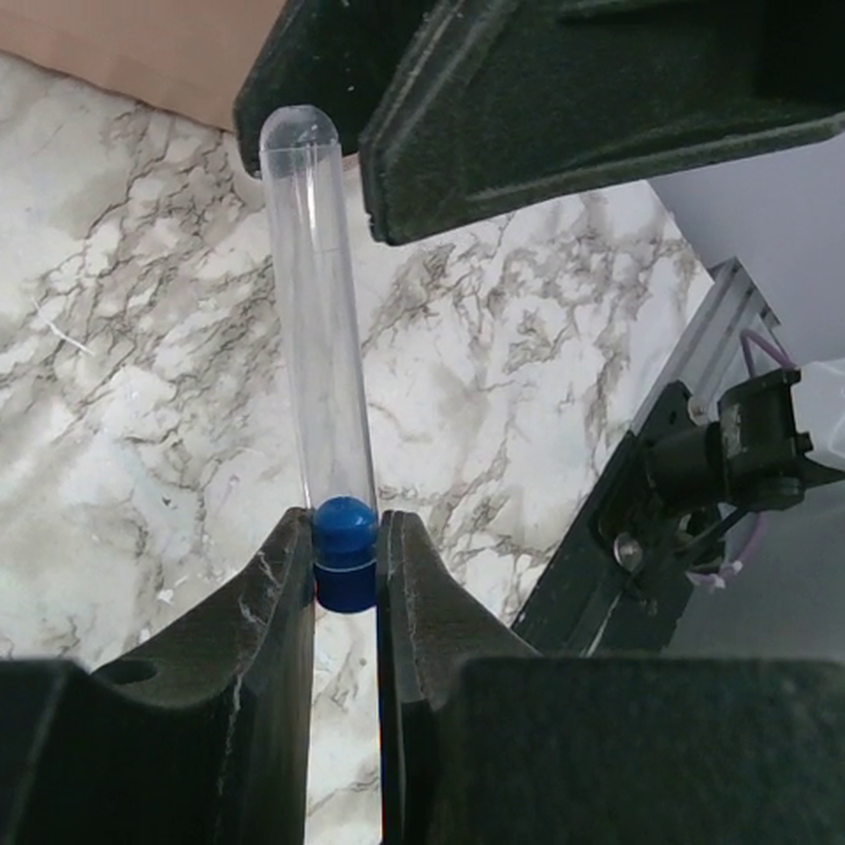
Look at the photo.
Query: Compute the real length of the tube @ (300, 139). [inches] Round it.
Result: 3 inches
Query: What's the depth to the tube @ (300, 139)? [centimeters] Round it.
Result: 11 centimeters
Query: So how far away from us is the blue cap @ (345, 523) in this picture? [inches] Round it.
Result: 5 inches
